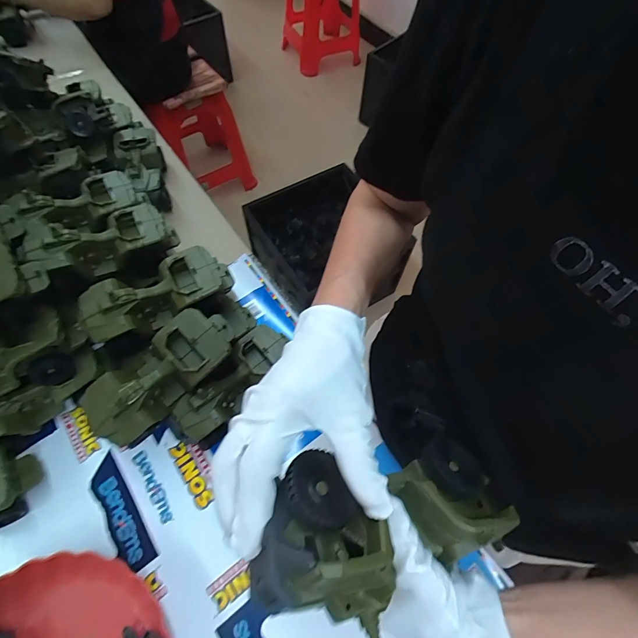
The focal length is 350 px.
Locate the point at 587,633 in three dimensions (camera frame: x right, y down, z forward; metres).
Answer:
(0.166, 0.194, 0.217)

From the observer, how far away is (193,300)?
0.45 meters

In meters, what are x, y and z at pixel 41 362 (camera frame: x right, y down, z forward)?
(-0.332, 0.052, 0.420)

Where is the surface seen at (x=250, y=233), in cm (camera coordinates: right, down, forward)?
(-23.1, -28.8, 118.9)

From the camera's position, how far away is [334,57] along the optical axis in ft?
6.40

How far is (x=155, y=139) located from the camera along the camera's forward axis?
0.68 metres

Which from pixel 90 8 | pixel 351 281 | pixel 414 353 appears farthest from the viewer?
pixel 90 8

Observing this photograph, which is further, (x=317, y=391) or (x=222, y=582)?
(x=222, y=582)

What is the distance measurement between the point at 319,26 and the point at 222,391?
86.31 inches

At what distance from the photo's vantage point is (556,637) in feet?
0.72

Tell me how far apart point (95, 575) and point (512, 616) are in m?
0.42

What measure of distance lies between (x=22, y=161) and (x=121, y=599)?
0.59 meters

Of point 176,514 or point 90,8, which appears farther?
point 90,8

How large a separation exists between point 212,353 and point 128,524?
24.5 cm

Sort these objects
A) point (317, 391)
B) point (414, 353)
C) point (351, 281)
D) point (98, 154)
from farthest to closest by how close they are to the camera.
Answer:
point (98, 154) → point (414, 353) → point (351, 281) → point (317, 391)

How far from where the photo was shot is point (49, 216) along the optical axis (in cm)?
48.1

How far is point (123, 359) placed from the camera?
0.48 metres

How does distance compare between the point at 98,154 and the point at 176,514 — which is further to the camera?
the point at 98,154

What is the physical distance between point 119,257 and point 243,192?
1.27m

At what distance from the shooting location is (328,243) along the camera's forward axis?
1207mm

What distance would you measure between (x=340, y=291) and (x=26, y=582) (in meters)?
0.47

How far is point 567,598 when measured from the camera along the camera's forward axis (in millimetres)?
235

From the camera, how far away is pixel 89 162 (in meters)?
0.62
